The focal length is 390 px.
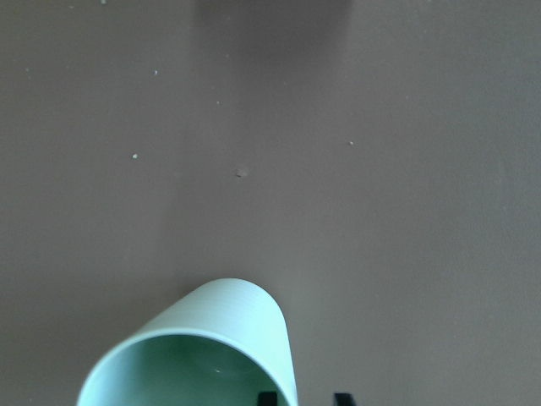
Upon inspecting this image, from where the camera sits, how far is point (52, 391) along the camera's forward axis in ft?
0.761

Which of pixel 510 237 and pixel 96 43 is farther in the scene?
pixel 96 43

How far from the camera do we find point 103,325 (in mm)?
222

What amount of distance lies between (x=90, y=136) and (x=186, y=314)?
121mm

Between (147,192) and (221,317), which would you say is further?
(147,192)

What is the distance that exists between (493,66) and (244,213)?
136 mm

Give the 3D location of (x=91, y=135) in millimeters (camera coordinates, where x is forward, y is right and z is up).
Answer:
(212, -98, 36)

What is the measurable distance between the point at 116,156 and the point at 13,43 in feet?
0.281

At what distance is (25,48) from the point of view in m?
0.213

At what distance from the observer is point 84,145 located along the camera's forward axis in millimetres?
213

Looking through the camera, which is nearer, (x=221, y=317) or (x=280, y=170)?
(x=221, y=317)

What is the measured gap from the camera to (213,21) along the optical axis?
0.196 m

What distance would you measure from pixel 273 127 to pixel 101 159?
96 millimetres

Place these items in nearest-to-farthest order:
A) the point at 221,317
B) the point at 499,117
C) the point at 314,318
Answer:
the point at 221,317 < the point at 499,117 < the point at 314,318

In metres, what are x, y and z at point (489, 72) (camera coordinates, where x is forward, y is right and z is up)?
(0.178, 0.100, 0.059)

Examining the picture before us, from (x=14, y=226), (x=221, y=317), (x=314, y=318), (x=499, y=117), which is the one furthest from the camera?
(x=14, y=226)

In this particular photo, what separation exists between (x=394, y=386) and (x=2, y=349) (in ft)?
0.749

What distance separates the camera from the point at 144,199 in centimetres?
21.1

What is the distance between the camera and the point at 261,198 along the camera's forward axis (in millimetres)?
201

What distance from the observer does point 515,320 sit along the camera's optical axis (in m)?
0.187

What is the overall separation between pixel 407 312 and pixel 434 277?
0.022m

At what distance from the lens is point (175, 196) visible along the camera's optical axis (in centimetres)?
20.8

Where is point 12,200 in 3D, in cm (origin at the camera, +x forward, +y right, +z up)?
(22.4, -14.9, 0.0)
